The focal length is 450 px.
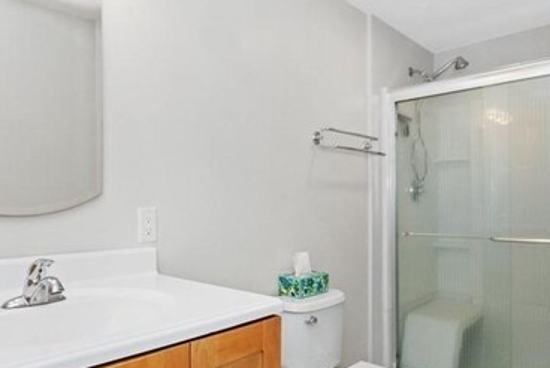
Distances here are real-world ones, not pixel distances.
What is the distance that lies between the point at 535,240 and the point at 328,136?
1.13 meters

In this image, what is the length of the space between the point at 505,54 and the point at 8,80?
3.02 meters

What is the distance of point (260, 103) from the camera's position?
194 cm

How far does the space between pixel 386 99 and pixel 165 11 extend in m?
1.56

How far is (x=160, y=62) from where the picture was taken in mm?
1523

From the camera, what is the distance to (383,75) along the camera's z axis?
9.24 ft

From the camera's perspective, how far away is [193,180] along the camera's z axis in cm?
162

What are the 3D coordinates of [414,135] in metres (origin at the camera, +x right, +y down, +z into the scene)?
(0.78, -0.27, 2.76)

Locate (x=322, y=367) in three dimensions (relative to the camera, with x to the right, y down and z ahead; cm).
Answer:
(18, 77, 189)

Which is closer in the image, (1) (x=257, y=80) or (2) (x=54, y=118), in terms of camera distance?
(2) (x=54, y=118)

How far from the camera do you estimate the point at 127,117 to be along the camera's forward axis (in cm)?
141

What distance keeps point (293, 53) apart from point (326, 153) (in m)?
0.52

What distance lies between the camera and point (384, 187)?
2.74 meters

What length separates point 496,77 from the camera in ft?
8.18

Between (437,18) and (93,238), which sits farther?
(437,18)

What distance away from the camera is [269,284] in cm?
192

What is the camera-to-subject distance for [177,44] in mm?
1589

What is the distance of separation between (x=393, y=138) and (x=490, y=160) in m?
0.49

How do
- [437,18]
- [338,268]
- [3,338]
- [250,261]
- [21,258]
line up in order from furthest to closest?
1. [437,18]
2. [338,268]
3. [250,261]
4. [21,258]
5. [3,338]

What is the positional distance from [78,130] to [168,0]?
599 millimetres

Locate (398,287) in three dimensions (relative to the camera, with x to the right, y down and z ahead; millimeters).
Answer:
(690, 607, 2721)

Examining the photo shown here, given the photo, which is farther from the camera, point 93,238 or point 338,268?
point 338,268

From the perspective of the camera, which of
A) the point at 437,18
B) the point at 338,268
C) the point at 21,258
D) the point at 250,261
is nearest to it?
the point at 21,258
